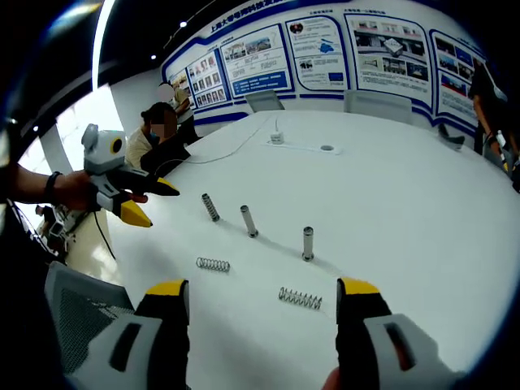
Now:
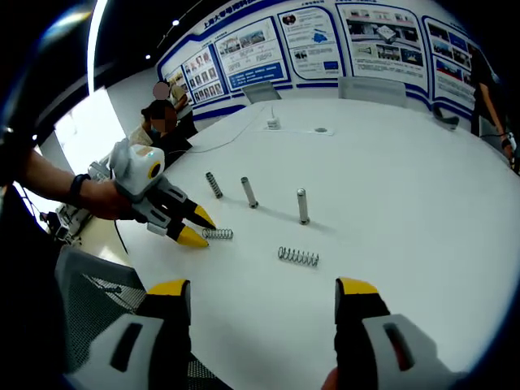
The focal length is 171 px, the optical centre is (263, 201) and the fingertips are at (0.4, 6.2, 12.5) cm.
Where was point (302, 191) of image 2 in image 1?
[310, 230]
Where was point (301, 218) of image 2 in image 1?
[304, 254]
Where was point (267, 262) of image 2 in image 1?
[266, 302]
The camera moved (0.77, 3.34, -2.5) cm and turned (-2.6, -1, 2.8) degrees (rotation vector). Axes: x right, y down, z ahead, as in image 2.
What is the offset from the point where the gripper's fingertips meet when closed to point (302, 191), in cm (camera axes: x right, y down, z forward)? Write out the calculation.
Match in image 1: (310, 230)
Lens distortion: small
With the camera's turn undone = (310, 230) rotated by (2.6, 1, -2.8) degrees = (314, 220)
Shift in y = 220 - 191 = 29 px
Pixels from centre = 220 - 201 = 19 px
Depth = (focal length · move down - pixels from centre · move ahead) / shift = (171 · 3.34 - 19 · (-2.5)) / 29 = (571.14 - (-47.5)) / 29 = 618.64 / 29 = 21.3 cm
Right of the camera ≈ 5.0 cm
Down from the camera ≈ -1.3 cm
Offset = (right, down, depth) - fingertips = (5.0, -1.3, 21.3) - (0.4, 6.2, 12.5) = (4.6, -7.5, 8.8) cm
Between the fingers? no
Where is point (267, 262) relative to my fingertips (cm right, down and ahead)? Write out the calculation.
Match in image 1: (266, 302)
Lens distortion: too large to triangulate
Depth by eye ≈ 21.1 cm
Right of the camera ≈ 0.6 cm
Down from the camera ≈ 7.9 cm
Offset = (right, down, depth) - fingertips = (0.6, 7.9, 21.1) - (0.4, 6.2, 12.5) = (0.2, 1.7, 8.6) cm
Between the fingers? no
